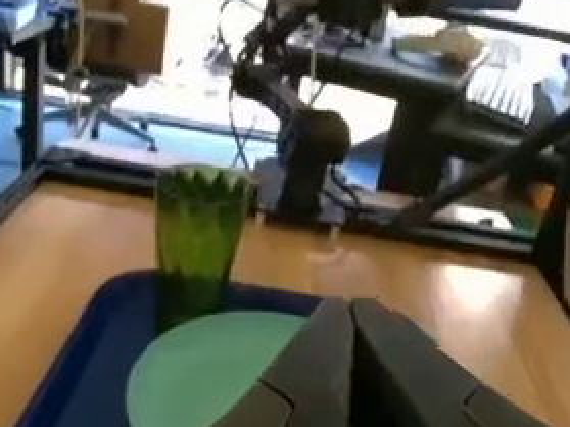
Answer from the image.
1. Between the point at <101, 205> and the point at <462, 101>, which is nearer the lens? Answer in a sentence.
Checking the point at <462, 101> against the point at <101, 205>, the one with less depth is the point at <101, 205>.
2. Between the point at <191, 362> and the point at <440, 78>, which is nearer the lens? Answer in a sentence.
Checking the point at <440, 78> against the point at <191, 362>, the one with less depth is the point at <191, 362>.
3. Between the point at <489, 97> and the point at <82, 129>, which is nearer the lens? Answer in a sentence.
Checking the point at <82, 129> against the point at <489, 97>, the one with less depth is the point at <489, 97>.
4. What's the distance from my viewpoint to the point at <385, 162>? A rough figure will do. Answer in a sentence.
The point at <385, 162> is at a depth of 1.4 m.
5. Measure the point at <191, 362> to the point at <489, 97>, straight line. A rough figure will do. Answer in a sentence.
Going straight from the point at <191, 362> to the point at <489, 97> covers 1.0 m.
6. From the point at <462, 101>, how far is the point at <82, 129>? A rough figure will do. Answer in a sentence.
The vector from the point at <462, 101> to the point at <82, 129> has a length of 2.1 m.
